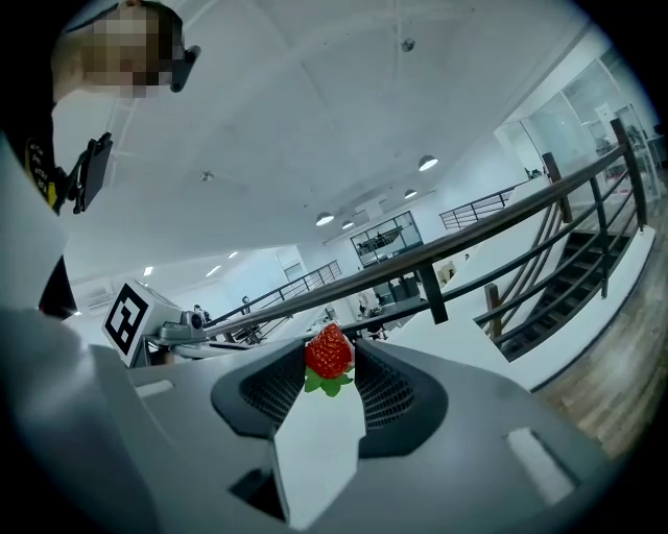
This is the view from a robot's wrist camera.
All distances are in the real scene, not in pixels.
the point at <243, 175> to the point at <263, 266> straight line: 4.17 m
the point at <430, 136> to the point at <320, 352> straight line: 6.03 m
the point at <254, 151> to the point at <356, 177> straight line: 3.41 m
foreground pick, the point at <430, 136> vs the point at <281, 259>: the point at <430, 136>
